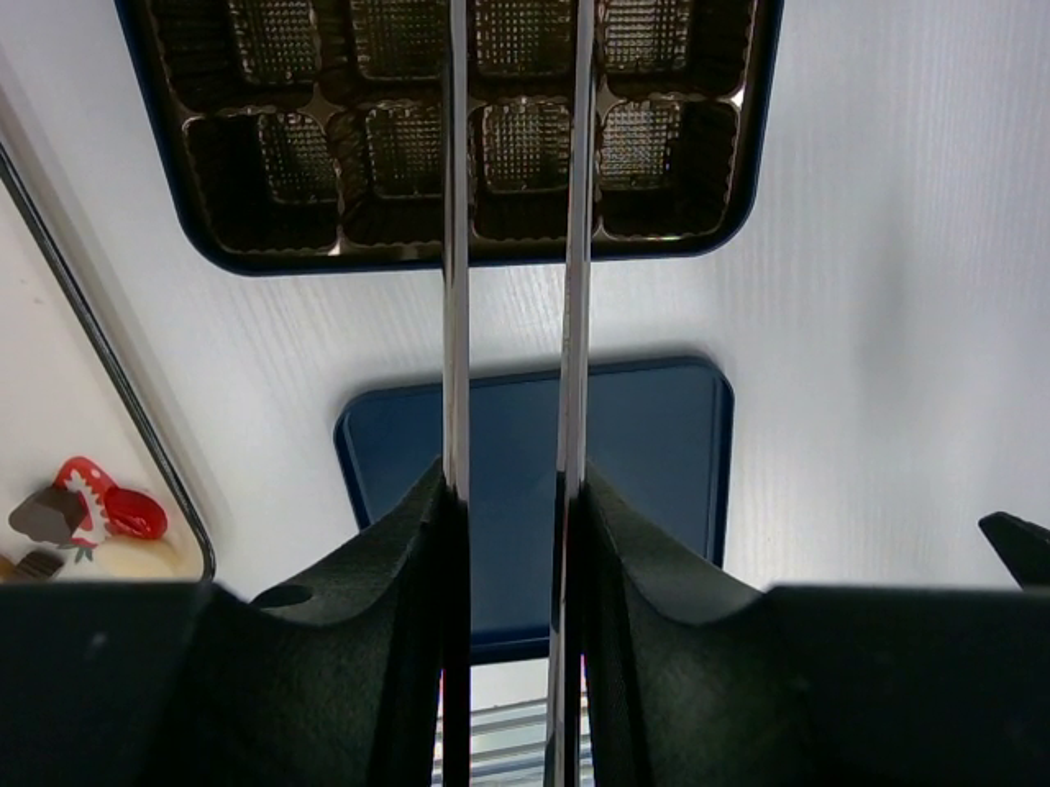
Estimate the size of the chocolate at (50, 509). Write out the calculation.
Actual size ≈ 2.7 cm
Edges: (34, 540), (62, 488)
Size in the image = sqrt((62 - 34)^2 + (540 - 488)^2) = 59 px
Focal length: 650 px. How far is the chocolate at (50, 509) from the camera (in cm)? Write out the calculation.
Distance = focal length * actual size / size in the image = 650 * 2.7 / 59 = 29.7 cm
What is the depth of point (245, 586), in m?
0.353
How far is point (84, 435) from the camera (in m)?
0.298
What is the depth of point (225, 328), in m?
0.278
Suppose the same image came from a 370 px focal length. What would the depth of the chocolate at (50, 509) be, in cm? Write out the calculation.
Distance = focal length * actual size / size in the image = 370 * 2.7 / 59 = 16.9 cm
